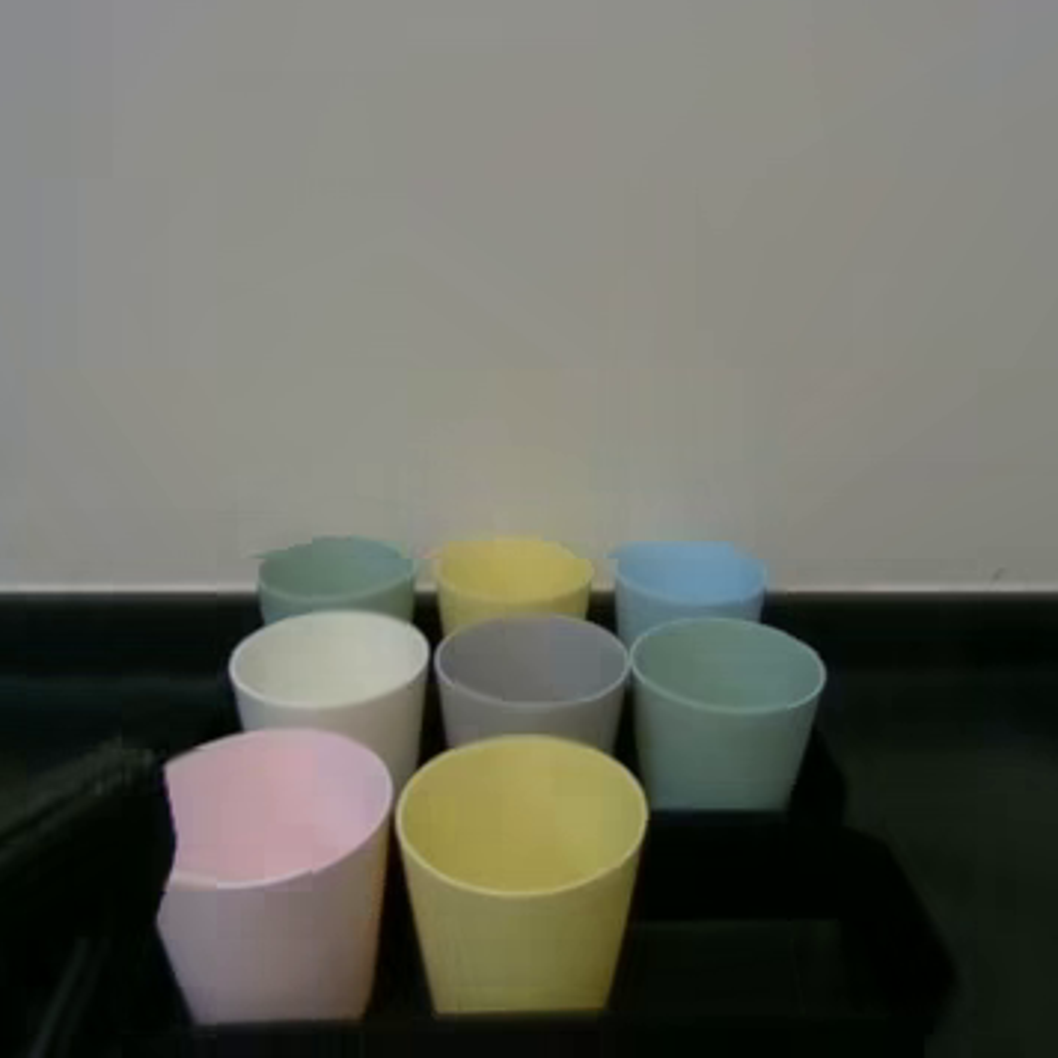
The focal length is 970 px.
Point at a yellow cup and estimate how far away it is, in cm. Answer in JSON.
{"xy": [521, 806], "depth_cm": 32.0}
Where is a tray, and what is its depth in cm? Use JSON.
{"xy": [786, 955], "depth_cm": 35.1}
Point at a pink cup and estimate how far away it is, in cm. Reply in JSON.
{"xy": [277, 792], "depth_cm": 31.9}
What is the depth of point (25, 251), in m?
0.455
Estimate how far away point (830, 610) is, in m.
0.527
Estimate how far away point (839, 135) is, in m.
0.463
